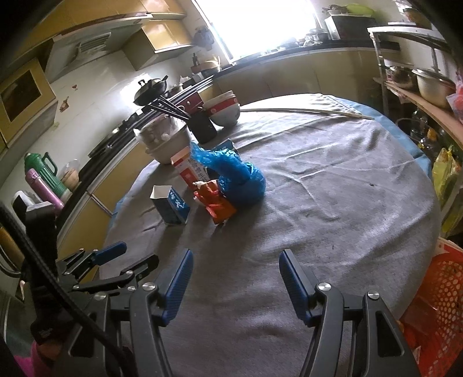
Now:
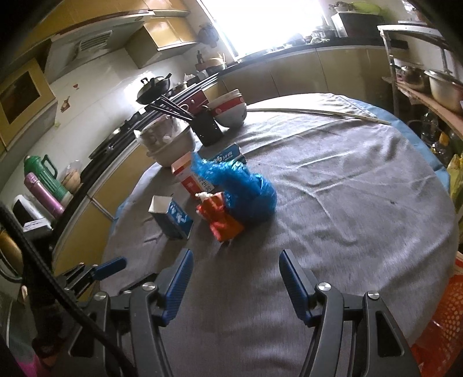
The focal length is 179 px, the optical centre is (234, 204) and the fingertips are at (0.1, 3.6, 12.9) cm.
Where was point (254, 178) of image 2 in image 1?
[245, 165]
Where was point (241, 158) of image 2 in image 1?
[234, 151]
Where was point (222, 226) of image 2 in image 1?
[217, 206]
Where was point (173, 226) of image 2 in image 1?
[172, 212]
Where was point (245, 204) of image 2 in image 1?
[237, 189]
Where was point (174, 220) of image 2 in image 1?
[174, 205]
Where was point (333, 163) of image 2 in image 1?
[317, 154]
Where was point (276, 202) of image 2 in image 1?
[265, 187]
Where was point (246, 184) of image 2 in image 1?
[237, 168]
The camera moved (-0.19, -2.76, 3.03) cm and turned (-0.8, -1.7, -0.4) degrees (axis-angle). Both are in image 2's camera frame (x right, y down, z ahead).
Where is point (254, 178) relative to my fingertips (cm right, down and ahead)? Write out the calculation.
Match in image 1: (245, 165)
Lens distortion: small
Corrected for the turn = (245, 165) rotated by (0.8, 1.7, 0.4) degrees = (251, 162)
Parallax in y = 162 - 178 = -16 px
Pixels from centre = 162 - 204 = -42 px
Depth = (focal length × move down - pixels from centre × move ahead) / parallax = (179 × (-2.76) - (-42) × 3.03) / (-16) = (-494.04 - (-127.26)) / (-16) = -366.78 / (-16) = 22.9 cm
Right of the camera = (x - centre x) × depth / focal length = (254 - 234) × 22.9 / 179 = 2.6 cm
Down from the camera = (y - centre y) × depth / focal length = (178 - 204) × 22.9 / 179 = -3.3 cm
Offset = (right, down, depth) - fingertips = (2.6, -3.3, 22.9) - (0.1, 3.6, 12.9) = (2.5, -6.9, 10.0) cm
Would closing now pinch that exact spot? no
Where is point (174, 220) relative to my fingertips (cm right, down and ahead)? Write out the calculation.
Match in image 1: (174, 205)
Lens distortion: too large to triangulate
Depth by eye ≈ 26.6 cm
Right of the camera ≈ -9.3 cm
Down from the camera ≈ 2.5 cm
Offset = (right, down, depth) - fingertips = (-9.3, 2.5, 26.6) - (0.1, 3.6, 12.9) = (-9.4, -1.1, 13.7) cm
Would closing now pinch that exact spot? no
